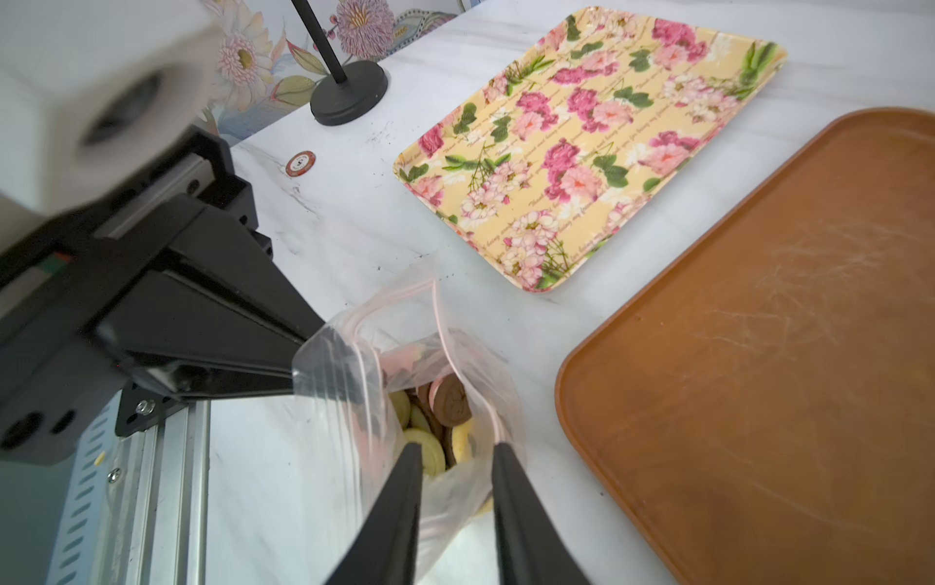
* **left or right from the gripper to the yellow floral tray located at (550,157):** right
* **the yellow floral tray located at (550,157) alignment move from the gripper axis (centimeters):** right by 8.2 / up by 4.9
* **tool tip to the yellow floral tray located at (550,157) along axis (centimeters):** 24.6
